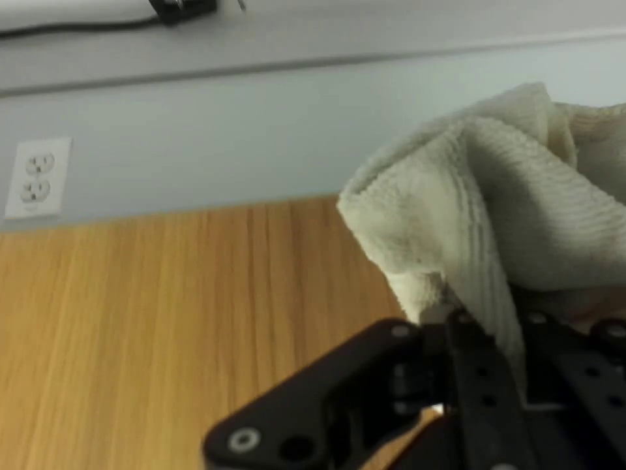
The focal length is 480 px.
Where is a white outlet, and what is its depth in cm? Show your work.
Position in the image: (40, 168)
Opposite edges: (12, 174), (64, 182)
Span in the image = sqrt((64 - 12)^2 + (182 - 174)^2) = 53 px
Physical span ≈ 7.1 cm
Depth = focal length * physical span / span in the image = 480 * 7.1 / 53 = 64.3 cm
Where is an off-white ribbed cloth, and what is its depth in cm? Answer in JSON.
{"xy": [498, 201], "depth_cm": 14.0}
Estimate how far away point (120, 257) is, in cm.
18.9
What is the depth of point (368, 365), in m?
0.105
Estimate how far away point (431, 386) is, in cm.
12.3
